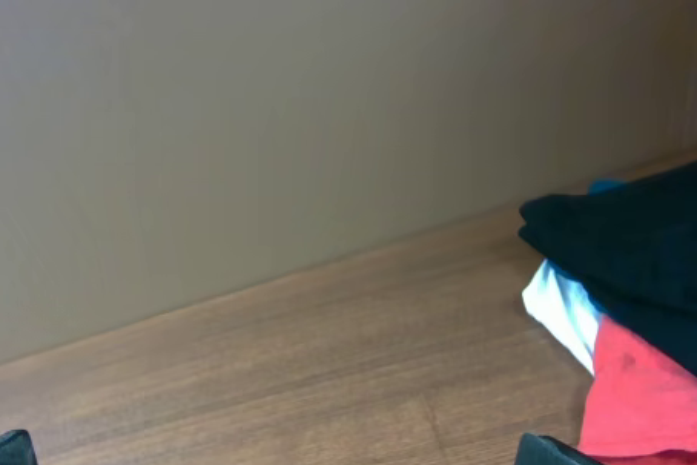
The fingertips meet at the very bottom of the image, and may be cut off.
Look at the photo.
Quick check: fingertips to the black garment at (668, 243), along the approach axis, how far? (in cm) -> About 29.9 centimetres.
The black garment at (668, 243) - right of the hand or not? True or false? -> True.
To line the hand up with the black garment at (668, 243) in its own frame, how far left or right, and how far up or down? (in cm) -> Right by 30.2 centimetres and down by 7.0 centimetres.
